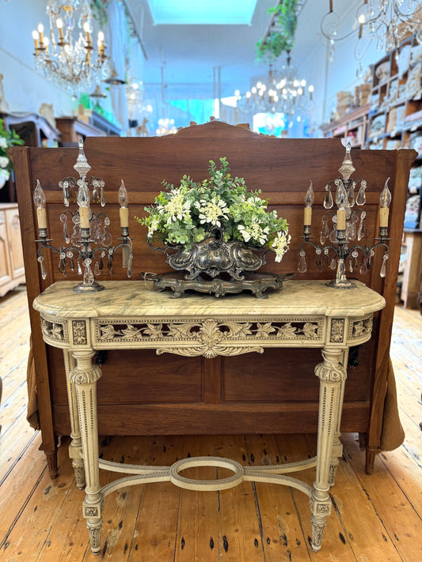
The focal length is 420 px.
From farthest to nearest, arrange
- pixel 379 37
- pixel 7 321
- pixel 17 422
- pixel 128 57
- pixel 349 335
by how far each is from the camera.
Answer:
pixel 128 57 → pixel 7 321 → pixel 379 37 → pixel 17 422 → pixel 349 335

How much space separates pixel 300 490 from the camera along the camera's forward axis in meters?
1.64

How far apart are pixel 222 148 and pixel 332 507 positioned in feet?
5.00

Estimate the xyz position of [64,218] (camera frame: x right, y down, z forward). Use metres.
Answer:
(-0.56, -0.24, 1.59)

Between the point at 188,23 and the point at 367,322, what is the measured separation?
26.6 ft

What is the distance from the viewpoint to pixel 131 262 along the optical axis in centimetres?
168

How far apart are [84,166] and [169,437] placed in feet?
4.74

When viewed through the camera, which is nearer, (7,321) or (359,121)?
(7,321)

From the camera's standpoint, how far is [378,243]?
164 cm

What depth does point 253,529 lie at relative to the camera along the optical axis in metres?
1.57

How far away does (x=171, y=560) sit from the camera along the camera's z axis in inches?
56.6

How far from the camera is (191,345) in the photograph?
4.61 feet

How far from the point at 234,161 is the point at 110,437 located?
1528 millimetres

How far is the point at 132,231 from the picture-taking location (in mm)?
1703

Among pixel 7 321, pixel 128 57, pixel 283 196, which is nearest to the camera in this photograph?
pixel 283 196

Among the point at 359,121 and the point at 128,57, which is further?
the point at 128,57

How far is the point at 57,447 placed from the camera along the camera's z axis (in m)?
1.84

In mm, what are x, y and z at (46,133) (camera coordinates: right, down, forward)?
(-2355, -2117, 5938)

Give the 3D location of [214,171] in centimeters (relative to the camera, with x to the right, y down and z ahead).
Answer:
(1, -41, 154)

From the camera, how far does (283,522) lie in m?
1.61

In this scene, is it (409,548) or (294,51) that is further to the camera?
(294,51)

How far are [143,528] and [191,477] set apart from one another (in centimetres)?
35

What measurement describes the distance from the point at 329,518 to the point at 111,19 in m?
6.62
